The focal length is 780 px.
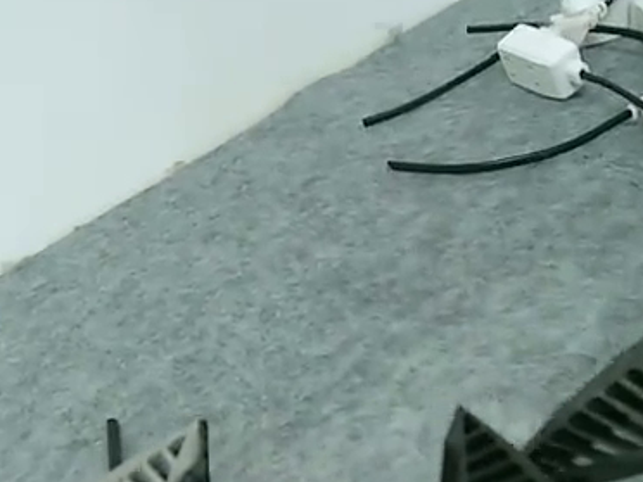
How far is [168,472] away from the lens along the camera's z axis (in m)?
0.102

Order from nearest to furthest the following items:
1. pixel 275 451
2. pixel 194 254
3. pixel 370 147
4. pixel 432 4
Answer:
1. pixel 275 451
2. pixel 194 254
3. pixel 370 147
4. pixel 432 4

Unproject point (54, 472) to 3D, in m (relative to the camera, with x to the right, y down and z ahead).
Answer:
(-0.109, 0.094, 0.308)

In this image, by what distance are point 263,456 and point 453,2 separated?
421 millimetres

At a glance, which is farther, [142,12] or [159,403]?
[142,12]

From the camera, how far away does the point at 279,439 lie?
0.291 m

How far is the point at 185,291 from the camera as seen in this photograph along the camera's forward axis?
382 millimetres

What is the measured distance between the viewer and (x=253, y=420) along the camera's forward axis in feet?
0.990

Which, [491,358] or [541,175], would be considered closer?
[491,358]

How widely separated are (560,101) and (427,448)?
9.05 inches

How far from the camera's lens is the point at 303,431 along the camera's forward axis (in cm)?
29.1

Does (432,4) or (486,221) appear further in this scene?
(432,4)

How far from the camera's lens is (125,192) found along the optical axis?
47.9 cm

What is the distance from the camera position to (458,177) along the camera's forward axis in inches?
15.53

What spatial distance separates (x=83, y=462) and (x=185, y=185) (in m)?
0.199

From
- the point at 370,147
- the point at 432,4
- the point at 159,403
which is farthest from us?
the point at 432,4

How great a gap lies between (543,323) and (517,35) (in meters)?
0.209

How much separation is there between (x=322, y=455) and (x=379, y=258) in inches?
4.36

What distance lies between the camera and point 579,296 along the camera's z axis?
309 millimetres

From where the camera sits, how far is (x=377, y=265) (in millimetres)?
358

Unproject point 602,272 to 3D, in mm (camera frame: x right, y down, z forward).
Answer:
(112, 13, 316)

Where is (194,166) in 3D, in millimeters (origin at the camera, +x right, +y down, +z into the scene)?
(-78, -45, 480)

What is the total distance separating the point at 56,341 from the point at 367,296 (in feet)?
0.519
